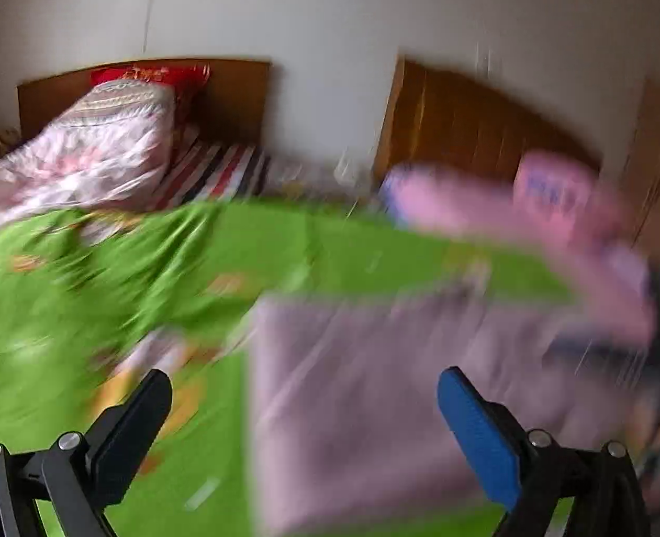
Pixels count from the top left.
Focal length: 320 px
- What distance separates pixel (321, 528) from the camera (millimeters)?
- 158 millimeters.
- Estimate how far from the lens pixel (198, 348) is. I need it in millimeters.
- 266 millimeters.
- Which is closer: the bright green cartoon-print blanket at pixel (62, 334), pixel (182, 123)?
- The bright green cartoon-print blanket at pixel (62, 334).
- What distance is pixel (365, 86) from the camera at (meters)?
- 1.434 meters.
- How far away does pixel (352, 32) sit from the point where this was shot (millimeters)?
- 1267 millimeters.
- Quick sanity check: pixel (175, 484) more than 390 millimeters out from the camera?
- No.
